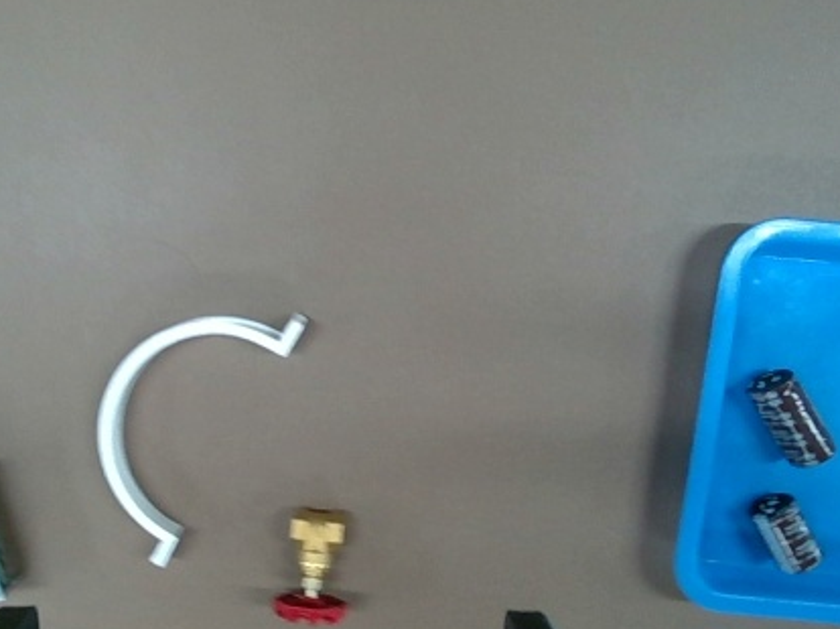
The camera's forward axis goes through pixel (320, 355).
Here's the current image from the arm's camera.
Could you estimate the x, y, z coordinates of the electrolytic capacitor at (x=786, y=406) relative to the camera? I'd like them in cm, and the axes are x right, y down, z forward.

(30.1, 3.3, 50.4)

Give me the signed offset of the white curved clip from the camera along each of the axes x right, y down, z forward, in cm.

(-14.1, 7.1, 53.9)

